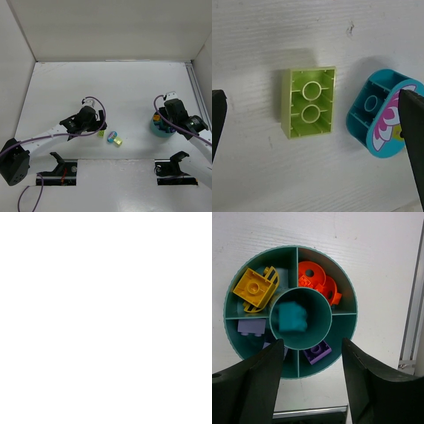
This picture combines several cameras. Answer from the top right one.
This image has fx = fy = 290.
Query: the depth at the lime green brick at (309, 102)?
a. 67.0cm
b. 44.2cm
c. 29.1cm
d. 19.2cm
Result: d
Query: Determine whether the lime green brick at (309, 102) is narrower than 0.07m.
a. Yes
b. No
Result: a
